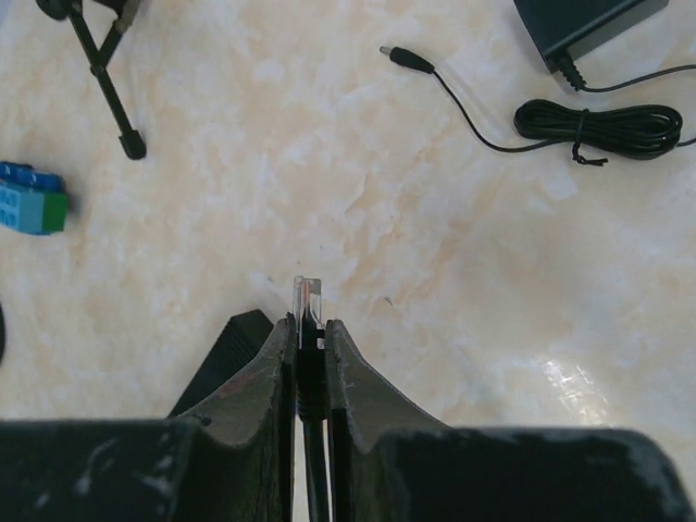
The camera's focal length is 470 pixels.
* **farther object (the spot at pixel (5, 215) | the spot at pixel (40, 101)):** The spot at pixel (40, 101)
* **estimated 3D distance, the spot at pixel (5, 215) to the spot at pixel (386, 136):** 0.310 m
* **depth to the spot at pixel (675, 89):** 0.199 m
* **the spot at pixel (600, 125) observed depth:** 0.202 m
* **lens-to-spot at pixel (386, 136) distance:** 0.264 m
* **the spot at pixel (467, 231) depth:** 0.245 m
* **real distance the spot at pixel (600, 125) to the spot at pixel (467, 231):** 0.075 m
